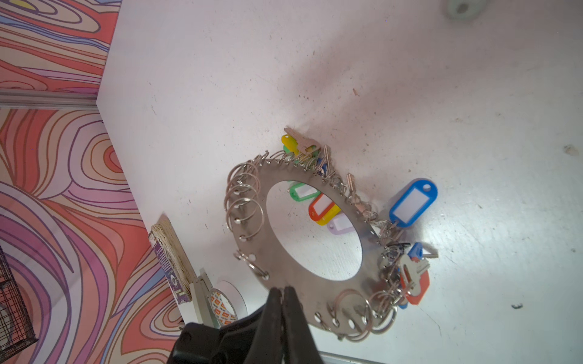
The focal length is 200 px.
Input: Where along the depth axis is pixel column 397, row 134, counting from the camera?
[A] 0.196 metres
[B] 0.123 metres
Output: [A] 0.196 metres
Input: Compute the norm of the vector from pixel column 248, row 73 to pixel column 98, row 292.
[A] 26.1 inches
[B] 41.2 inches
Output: [A] 26.1 inches
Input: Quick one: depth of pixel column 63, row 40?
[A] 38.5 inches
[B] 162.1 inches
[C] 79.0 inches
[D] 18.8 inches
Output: [D] 18.8 inches
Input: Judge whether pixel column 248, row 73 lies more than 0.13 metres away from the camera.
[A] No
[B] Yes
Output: [B] Yes
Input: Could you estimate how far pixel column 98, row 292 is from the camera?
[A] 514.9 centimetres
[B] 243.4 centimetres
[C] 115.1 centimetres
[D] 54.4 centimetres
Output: [D] 54.4 centimetres
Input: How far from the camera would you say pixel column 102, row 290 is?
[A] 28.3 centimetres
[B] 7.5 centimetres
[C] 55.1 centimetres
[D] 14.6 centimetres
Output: [C] 55.1 centimetres
